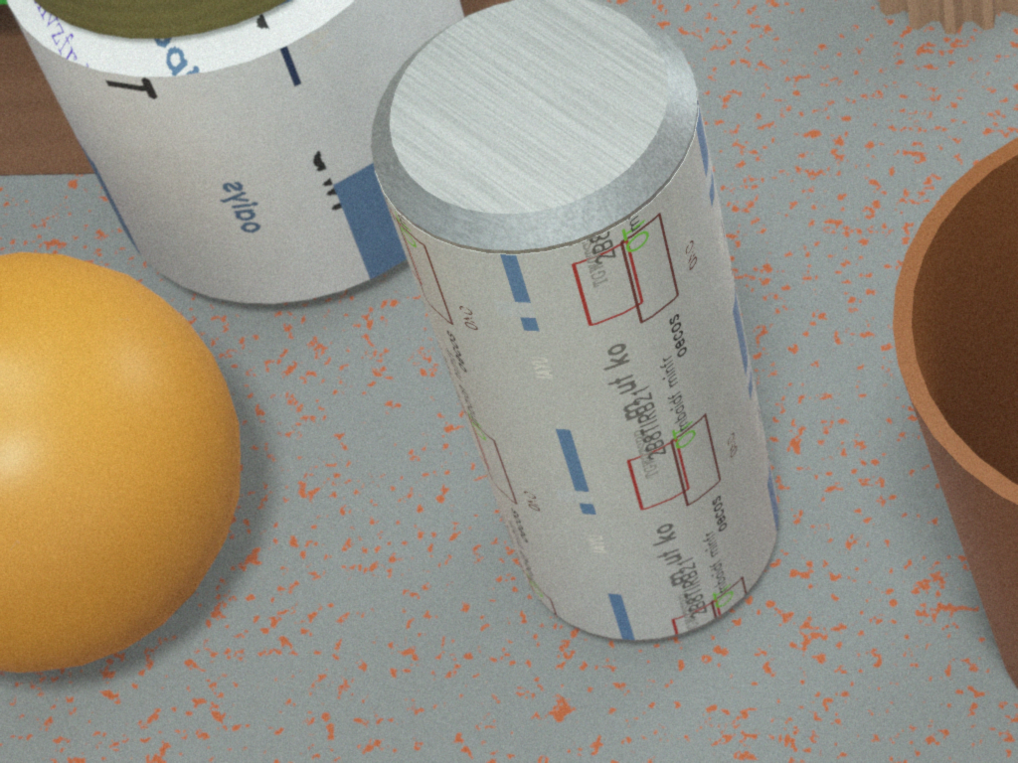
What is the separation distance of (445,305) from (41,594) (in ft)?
0.352

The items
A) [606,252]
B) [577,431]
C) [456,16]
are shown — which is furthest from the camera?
[456,16]

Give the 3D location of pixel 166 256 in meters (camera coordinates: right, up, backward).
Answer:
(-0.075, 0.027, -0.548)

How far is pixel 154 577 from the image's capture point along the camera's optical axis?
1.554 feet

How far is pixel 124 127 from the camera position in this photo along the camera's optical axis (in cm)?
50.7

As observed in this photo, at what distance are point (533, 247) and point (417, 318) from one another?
16.4cm

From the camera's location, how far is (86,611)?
46.9 cm

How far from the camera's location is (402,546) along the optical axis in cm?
51.4

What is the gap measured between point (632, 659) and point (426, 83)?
139 mm

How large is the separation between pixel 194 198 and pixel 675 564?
0.133 meters

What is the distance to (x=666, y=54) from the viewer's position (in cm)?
39.8

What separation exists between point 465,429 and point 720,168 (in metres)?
0.085

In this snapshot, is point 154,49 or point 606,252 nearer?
point 606,252

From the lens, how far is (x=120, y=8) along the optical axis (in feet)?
1.570

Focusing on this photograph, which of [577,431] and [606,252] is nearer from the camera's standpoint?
[606,252]

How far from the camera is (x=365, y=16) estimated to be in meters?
0.495

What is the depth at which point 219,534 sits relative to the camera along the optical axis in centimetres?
48.9

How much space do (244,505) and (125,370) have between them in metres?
0.068

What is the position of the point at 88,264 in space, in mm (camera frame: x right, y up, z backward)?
(-82, 23, -489)

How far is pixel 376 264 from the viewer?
544 mm

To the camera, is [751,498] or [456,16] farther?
[456,16]

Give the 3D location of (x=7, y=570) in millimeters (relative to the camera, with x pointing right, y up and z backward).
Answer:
(-92, -35, -459)

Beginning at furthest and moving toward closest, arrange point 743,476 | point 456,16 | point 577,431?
point 456,16 > point 743,476 > point 577,431
